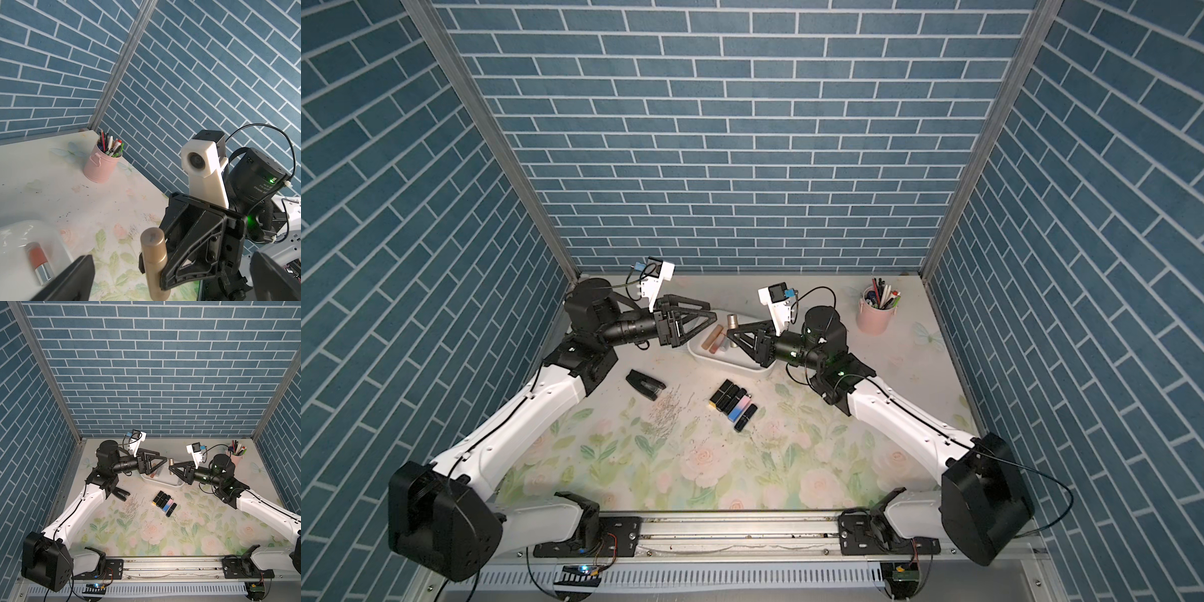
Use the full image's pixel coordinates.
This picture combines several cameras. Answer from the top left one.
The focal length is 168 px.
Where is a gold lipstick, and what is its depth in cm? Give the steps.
Pixel: (154, 260)
Endpoints: (143, 266), (166, 263)
Span in pixels = √((166 - 143)² + (266 - 263)²) = 23 px
Real span ≈ 1.8 cm
Depth = focal length × real span / span in pixels = 168 × 1.8 / 23 = 13.1 cm
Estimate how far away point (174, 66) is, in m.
0.68
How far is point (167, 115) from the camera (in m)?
0.74
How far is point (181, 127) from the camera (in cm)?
73.5
